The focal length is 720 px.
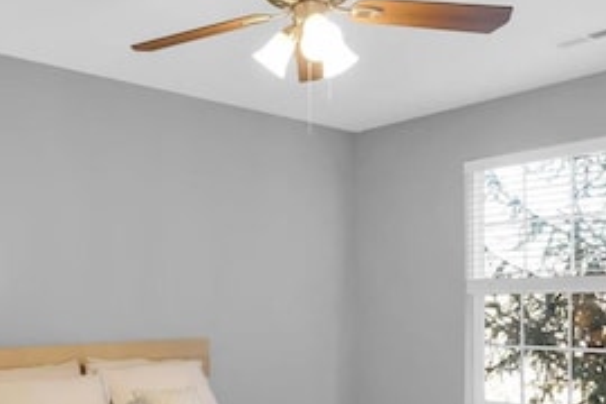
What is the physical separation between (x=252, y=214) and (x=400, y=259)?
1164 millimetres

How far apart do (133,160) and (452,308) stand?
234 centimetres

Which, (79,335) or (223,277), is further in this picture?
(223,277)

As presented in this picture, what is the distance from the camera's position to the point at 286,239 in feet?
16.7

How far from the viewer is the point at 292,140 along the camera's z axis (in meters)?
5.25

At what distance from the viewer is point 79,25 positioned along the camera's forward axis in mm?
3376

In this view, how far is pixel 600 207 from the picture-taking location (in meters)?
4.49

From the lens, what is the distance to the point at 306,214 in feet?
17.3

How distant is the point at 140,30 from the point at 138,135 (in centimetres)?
94

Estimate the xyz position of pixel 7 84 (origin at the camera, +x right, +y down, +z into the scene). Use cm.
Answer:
(-155, -62, 370)

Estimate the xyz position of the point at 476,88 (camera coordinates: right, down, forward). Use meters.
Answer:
(1.02, -0.66, 4.70)

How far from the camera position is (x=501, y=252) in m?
4.90

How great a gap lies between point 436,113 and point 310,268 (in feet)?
4.44

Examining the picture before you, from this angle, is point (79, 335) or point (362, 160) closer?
point (79, 335)

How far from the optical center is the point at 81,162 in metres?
3.98

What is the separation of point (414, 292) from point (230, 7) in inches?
106

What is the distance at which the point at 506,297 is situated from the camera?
488 centimetres

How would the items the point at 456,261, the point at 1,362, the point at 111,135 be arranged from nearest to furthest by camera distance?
the point at 1,362, the point at 111,135, the point at 456,261

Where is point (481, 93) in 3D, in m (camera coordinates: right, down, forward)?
(1.07, -0.65, 4.80)

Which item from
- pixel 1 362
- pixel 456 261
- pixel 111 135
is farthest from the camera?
pixel 456 261

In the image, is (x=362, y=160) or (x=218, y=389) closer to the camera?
(x=218, y=389)

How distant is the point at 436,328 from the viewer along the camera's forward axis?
16.5ft

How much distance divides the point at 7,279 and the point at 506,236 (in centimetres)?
310
